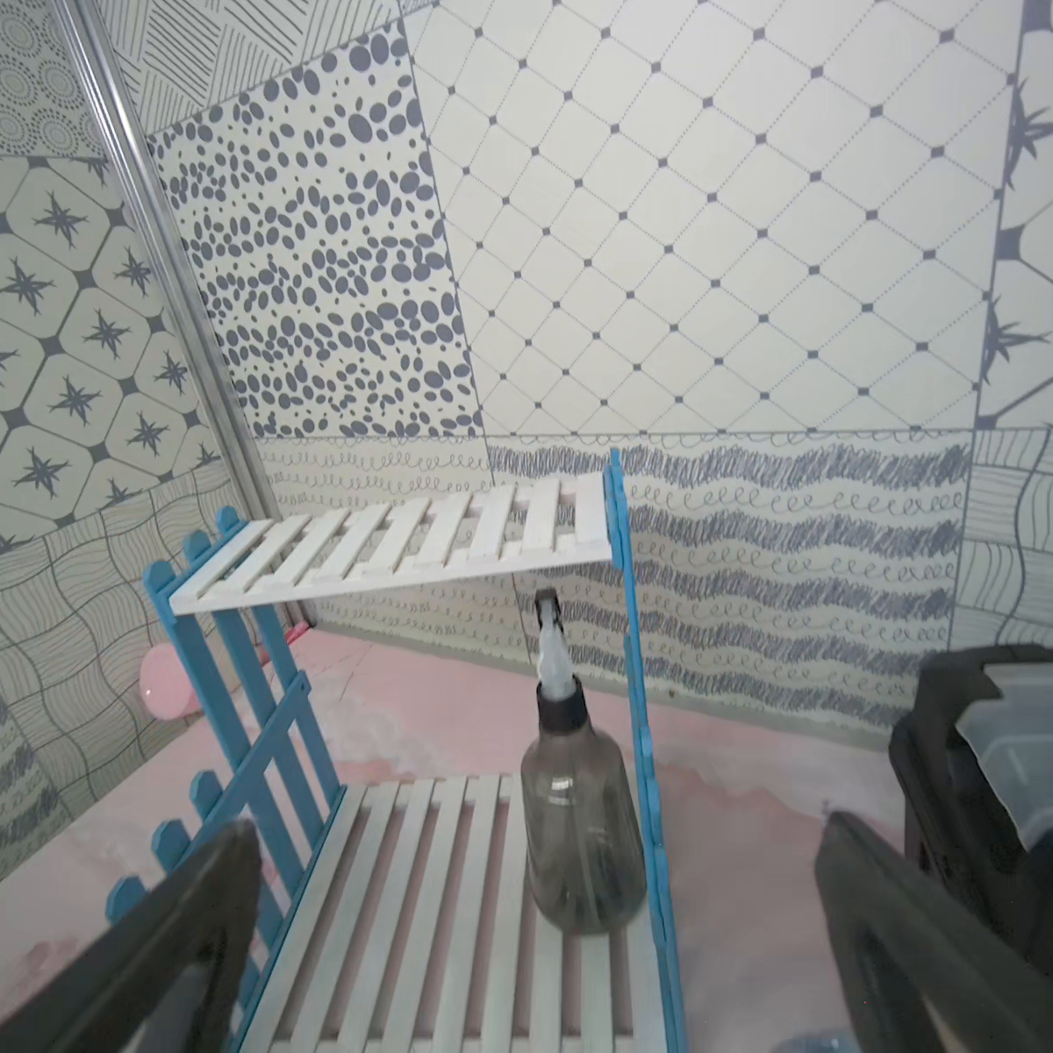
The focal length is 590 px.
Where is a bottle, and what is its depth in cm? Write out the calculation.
Position in the image: (583, 820)
Opposite edges: (569, 656), (591, 933)
Apparent span = √((591 − 569)² + (933 − 656)²) = 278 px
Actual span ≈ 18.6 cm
Distance from the camera = focal length × actual span ÷ apparent span = 590 × 18.6 ÷ 278 = 39.5 cm
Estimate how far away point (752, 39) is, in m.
0.38
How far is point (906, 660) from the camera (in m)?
0.50
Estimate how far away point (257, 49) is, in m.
0.56
